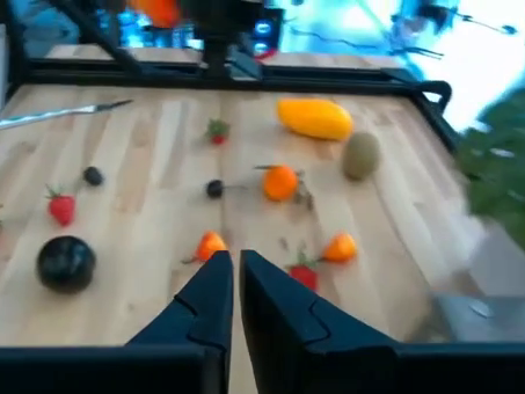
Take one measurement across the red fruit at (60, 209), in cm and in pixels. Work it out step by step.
Real size ≈ 3.6 cm
Edges: (60, 224), (62, 194)
Size in pixels = √((62 − 60)² + (224 − 194)²) = 30 px
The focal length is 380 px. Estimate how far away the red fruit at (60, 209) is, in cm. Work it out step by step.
Distance = focal length × real size / size in pixels = 380 × 3.6 / 30 = 45.6 cm
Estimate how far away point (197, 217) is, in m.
0.466
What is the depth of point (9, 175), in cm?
51.4
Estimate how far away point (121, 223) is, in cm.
45.7
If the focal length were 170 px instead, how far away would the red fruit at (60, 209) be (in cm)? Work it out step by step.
Distance = focal length × real size / size in pixels = 170 × 3.6 / 30 = 20.4 cm
